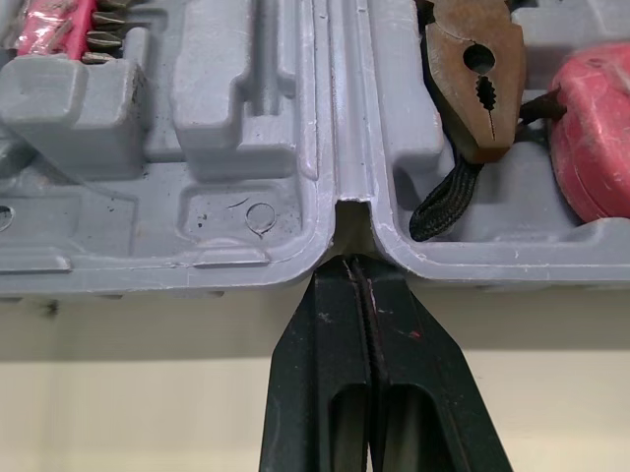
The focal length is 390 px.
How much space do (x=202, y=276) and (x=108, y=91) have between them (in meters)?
0.06

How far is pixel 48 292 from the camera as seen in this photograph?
8.5 cm

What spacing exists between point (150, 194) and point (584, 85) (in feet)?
0.41

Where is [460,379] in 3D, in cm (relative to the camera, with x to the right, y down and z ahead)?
(2.2, 2.2, 6.0)

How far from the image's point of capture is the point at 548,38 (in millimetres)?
115

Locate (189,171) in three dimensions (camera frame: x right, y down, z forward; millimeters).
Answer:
(-36, -18, 109)

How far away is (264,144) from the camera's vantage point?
10.3 centimetres

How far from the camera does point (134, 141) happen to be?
0.11m

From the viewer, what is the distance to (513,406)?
95mm

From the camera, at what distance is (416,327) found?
2.61 inches

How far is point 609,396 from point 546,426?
18 mm

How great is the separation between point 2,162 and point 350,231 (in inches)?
3.93

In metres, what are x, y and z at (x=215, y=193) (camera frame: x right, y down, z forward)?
(-0.028, -0.012, 0.107)

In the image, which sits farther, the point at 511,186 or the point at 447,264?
the point at 511,186

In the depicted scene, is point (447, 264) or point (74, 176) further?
point (74, 176)

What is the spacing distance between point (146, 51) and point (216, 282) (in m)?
0.08

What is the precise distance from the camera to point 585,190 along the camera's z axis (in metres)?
0.10

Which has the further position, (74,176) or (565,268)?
(74,176)

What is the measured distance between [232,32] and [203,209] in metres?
0.06

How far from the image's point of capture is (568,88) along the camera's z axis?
0.11 meters

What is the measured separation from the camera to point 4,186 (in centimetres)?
10.8
